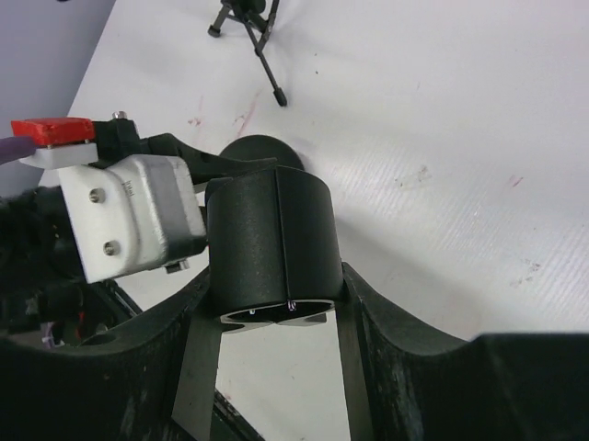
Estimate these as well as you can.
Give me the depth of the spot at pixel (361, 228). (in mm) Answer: 395 mm.
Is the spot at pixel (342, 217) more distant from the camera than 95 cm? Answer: No.
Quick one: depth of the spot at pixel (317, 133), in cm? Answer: 43.0 cm.
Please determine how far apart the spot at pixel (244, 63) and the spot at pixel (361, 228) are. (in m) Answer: 0.280 m.
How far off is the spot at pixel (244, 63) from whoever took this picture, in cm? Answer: 49.0 cm.
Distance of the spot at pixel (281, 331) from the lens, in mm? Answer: 428 mm.
